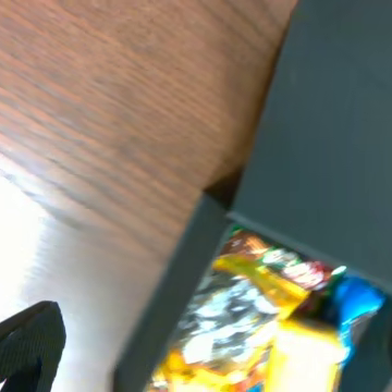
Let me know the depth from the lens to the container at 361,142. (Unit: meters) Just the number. 0.271
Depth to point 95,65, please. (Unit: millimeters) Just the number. 262
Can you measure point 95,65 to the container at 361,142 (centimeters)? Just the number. 21.1
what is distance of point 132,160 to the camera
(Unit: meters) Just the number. 0.281
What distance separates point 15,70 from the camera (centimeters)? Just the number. 25.4
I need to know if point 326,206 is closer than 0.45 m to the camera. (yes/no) yes
